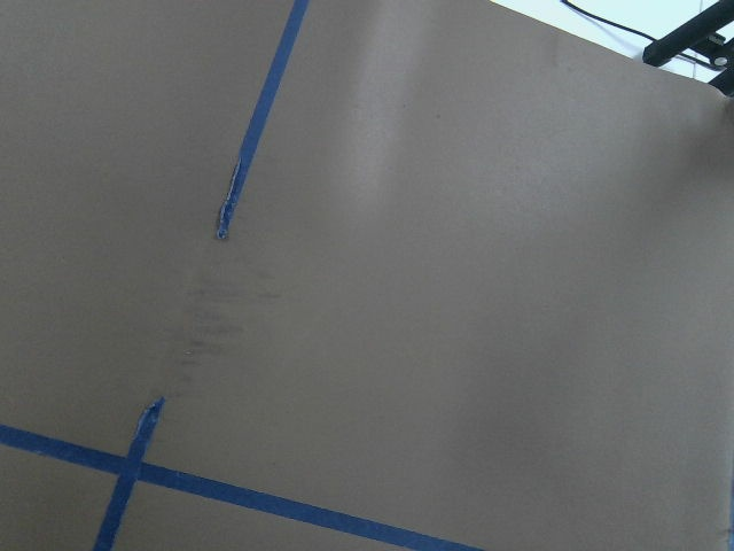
Tell me the distance between the surface at 163,220 and the surface at 672,235. (in millimeters) Tell me briefly. Looks like 375 millimeters.
How far is the surface at 140,264 from where the picture was taken? (in millimeters) Tell me briefly. Roughly 330 millimeters.
Between the surface at 498,527 and the surface at 658,325, how far is it? (in millimeters) Tell me briefly. Roughly 189 millimeters in a straight line.
Taking depth into account, what's the distance between the surface at 140,264 and the surface at 356,162? (in millimeters) Tell me briefly. ~157 millimeters
